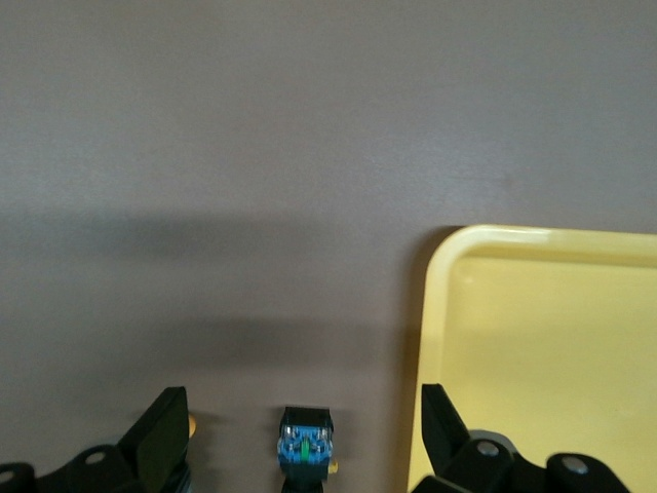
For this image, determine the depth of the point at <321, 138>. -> 270 millimetres
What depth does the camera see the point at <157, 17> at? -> 261 millimetres
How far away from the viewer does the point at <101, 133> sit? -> 266 millimetres
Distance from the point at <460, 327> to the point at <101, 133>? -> 282 millimetres
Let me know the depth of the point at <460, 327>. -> 282 millimetres
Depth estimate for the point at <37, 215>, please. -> 269 millimetres
